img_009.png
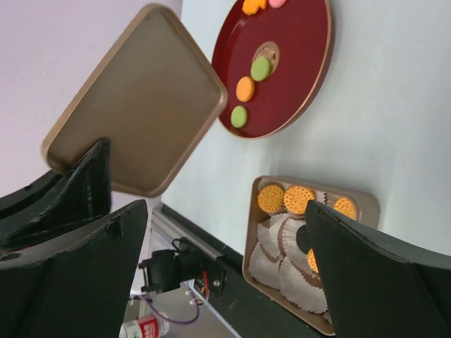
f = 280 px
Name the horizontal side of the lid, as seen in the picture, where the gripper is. right
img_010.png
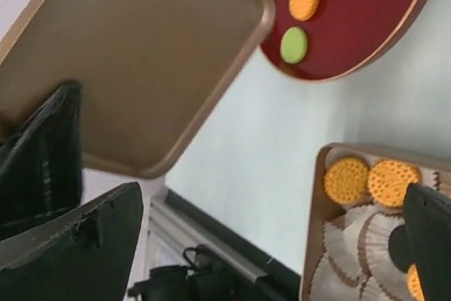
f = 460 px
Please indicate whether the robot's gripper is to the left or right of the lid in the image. right
